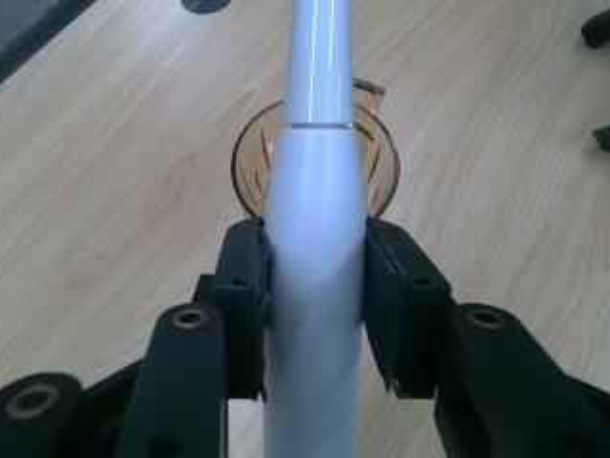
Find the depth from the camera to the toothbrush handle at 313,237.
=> Around 9.1 cm.
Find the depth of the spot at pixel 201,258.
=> Around 27.9 cm.
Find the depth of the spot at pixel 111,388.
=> Around 6.5 cm.
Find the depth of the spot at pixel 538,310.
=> Around 26.9 cm.
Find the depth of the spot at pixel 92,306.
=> Around 26.7 cm.
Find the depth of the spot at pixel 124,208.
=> Around 29.2 cm.
